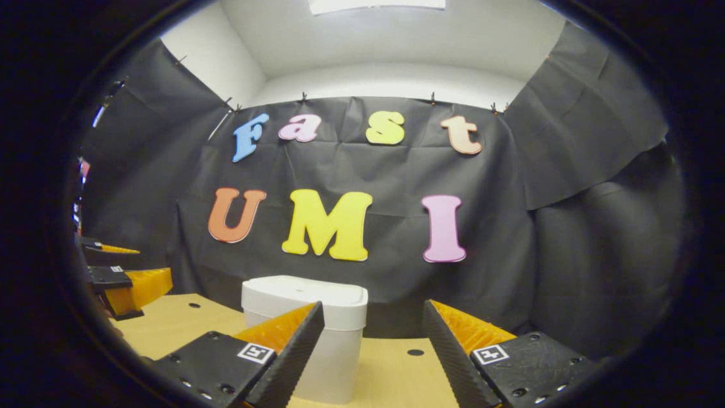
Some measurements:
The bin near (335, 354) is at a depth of 0.228 meters.
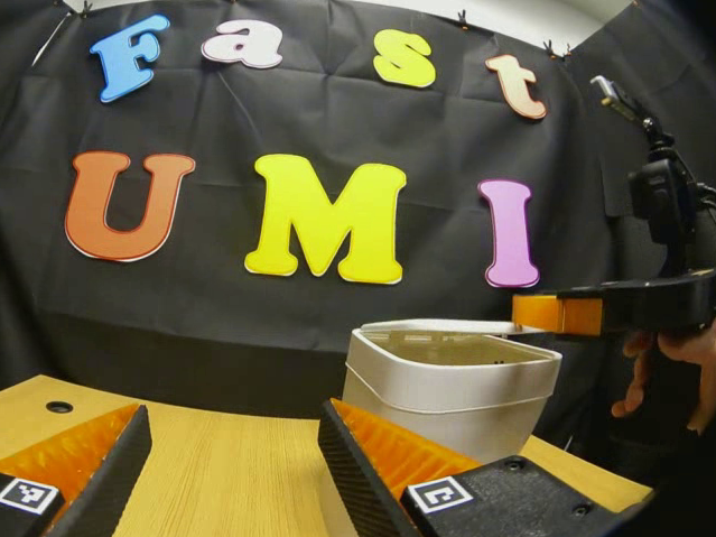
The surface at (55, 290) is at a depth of 0.527 meters.
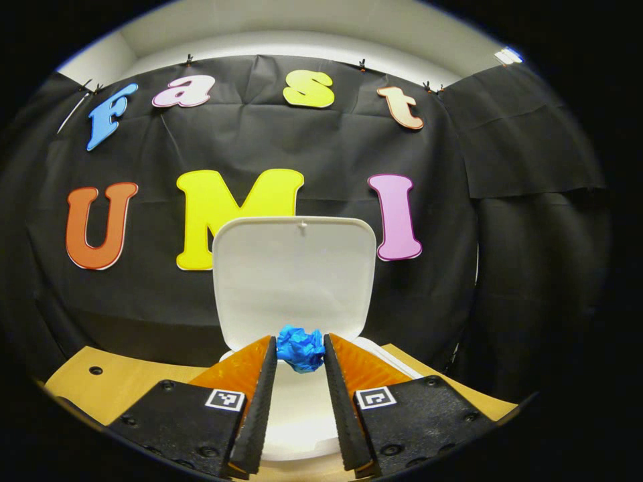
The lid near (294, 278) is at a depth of 0.208 meters.
